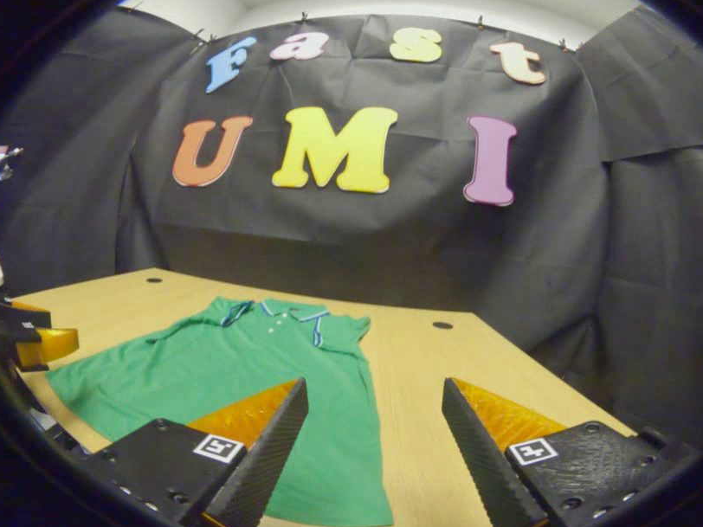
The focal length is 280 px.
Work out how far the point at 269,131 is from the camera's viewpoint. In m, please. 0.792 m
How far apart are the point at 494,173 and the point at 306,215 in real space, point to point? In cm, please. 55.9 cm
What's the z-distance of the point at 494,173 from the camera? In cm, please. 67.2 cm
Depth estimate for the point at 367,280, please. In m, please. 0.792 m
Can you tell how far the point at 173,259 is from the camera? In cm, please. 85.6 cm
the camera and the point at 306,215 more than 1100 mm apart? no
